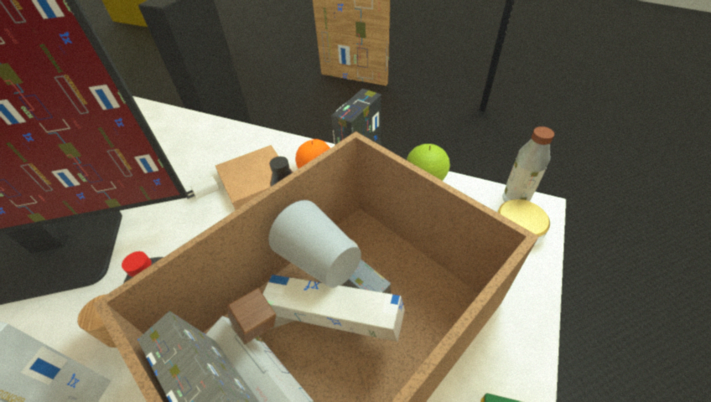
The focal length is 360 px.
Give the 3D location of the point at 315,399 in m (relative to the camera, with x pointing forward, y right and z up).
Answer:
(0.464, -0.051, -0.256)

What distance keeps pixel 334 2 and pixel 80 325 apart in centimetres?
187.7

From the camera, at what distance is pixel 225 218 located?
1.500 ft

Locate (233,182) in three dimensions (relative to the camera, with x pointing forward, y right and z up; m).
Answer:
(0.714, -0.242, 0.037)

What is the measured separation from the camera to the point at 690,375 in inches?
40.10

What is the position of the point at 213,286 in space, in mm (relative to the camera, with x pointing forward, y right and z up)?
(494, -195, -117)

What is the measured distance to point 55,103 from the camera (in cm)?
45.2

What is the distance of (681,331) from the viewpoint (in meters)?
1.102

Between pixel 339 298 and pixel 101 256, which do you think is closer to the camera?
pixel 339 298

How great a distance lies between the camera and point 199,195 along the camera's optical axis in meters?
0.710

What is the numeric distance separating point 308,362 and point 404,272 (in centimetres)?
20.0

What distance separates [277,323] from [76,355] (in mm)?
291

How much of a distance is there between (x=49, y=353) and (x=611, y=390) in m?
1.264

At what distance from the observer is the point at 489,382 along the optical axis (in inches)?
18.57

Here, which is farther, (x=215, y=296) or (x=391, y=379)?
(x=215, y=296)

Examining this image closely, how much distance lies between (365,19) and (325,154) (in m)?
1.624

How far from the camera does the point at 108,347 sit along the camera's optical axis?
524 mm

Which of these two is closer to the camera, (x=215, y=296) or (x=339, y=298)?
(x=339, y=298)

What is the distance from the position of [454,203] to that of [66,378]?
0.519 m

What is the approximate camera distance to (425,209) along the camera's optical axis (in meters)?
0.532

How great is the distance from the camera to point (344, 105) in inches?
23.85

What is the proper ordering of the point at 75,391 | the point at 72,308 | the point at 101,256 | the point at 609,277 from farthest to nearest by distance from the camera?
1. the point at 609,277
2. the point at 101,256
3. the point at 72,308
4. the point at 75,391

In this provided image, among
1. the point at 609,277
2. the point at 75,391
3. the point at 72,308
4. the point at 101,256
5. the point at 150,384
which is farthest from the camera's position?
the point at 609,277
